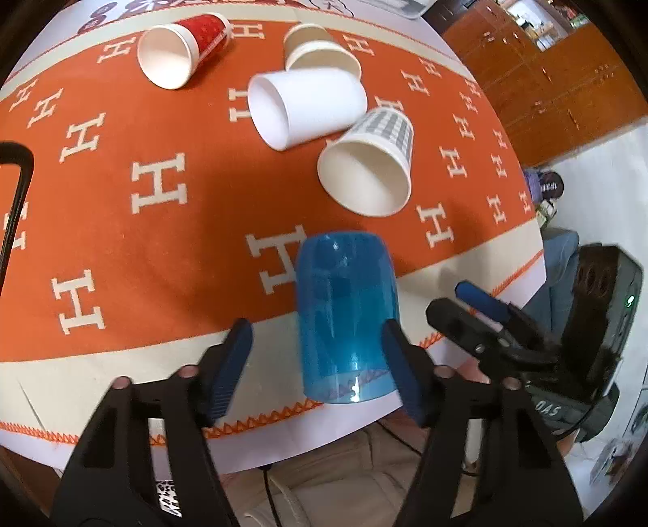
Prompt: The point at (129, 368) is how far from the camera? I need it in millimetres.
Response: 128

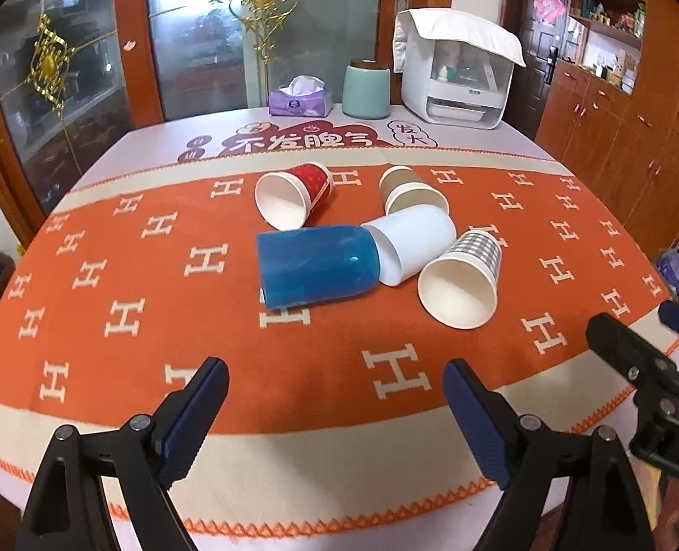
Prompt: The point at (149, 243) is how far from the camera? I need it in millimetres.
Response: 328

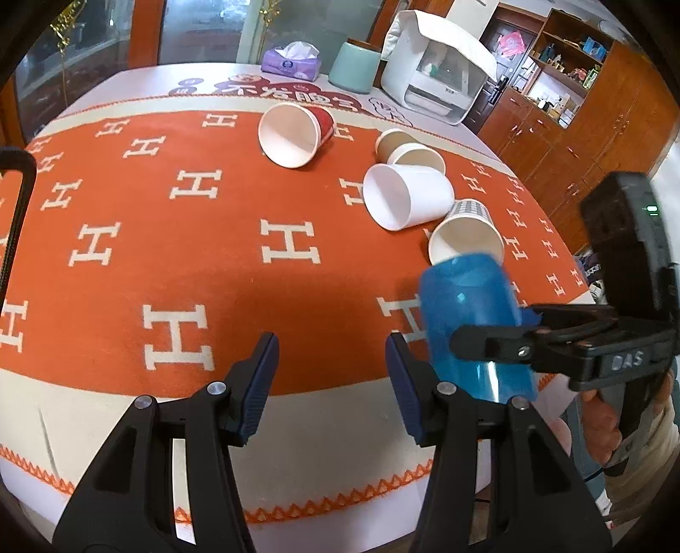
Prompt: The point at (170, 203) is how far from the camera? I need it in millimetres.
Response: 196

